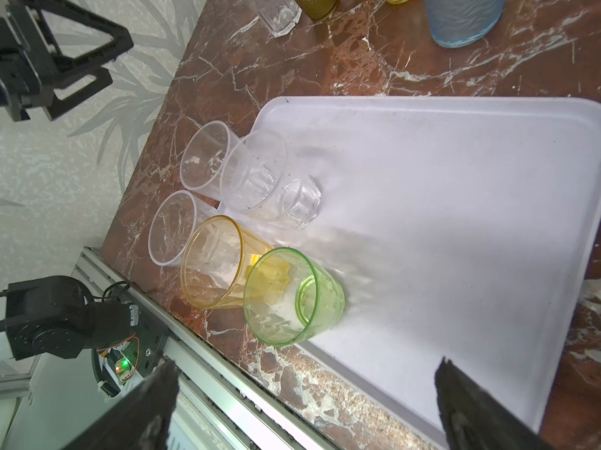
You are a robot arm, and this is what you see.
Looking at the tall blue-grey tumbler and the tray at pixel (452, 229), the one closer to the robot's fingers is the tray.
